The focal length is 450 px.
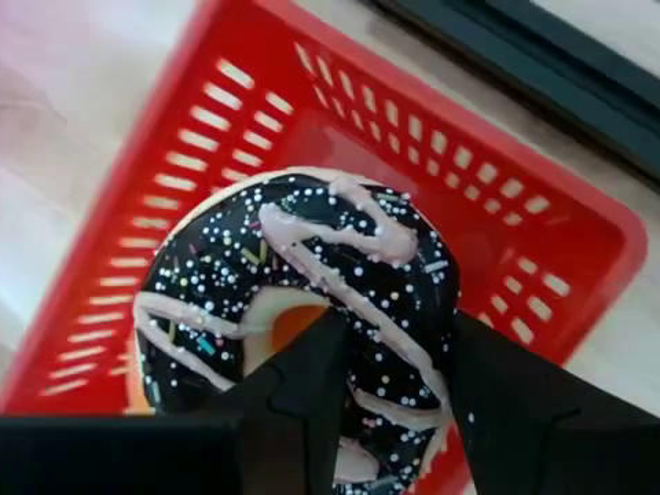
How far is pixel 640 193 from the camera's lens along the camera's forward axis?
0.133 meters

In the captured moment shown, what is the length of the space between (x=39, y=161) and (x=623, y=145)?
0.223 meters

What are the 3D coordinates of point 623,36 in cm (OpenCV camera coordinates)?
(8.9, -6.4, 13.0)

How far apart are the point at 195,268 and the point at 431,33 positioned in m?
0.109

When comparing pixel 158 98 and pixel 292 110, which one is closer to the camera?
pixel 158 98

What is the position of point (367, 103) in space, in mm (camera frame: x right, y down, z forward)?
(10, -39, 121)

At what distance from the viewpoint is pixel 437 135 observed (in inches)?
4.35

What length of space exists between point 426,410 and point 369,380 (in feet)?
0.046

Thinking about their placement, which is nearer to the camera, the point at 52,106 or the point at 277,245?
the point at 277,245

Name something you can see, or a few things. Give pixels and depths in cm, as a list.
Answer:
- chocolate doughnut [299, 297]: 10.5 cm

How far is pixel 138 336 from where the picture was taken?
110mm

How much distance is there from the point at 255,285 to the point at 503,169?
65 millimetres

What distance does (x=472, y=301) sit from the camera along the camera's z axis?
5.80 inches

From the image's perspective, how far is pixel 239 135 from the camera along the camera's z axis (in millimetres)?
140

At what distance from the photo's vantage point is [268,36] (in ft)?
0.387

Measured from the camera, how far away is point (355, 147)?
15.5cm

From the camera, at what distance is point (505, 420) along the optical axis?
0.228 feet

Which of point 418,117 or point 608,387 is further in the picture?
point 608,387
